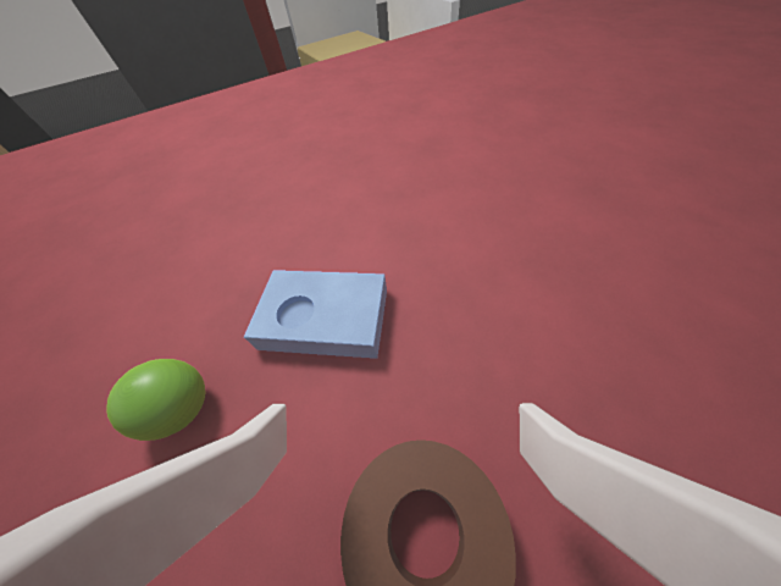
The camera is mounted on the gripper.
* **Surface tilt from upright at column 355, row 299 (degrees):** 90°
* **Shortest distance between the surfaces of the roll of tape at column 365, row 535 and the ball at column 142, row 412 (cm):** 10 centimetres
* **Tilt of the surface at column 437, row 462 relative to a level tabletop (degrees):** 0°
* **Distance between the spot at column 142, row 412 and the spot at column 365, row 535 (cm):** 12 centimetres
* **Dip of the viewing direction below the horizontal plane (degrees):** 54°
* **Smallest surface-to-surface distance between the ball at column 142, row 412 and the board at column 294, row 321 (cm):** 3 centimetres
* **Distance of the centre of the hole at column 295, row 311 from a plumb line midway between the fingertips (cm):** 11 centimetres
